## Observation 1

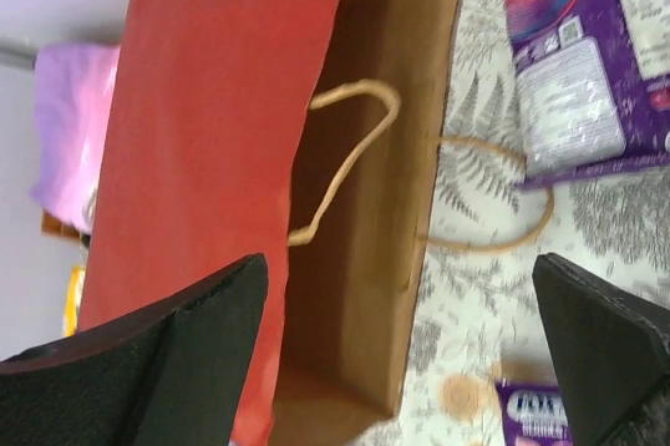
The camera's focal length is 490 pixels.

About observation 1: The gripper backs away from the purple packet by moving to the left.
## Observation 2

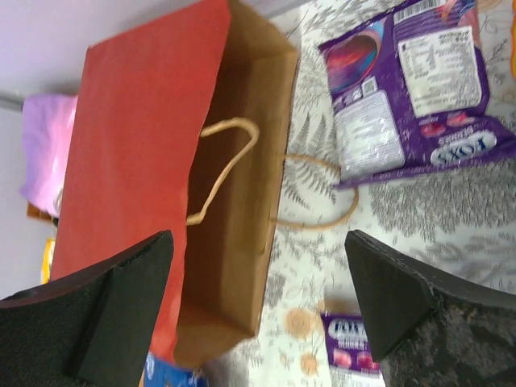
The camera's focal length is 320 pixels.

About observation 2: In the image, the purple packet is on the right.
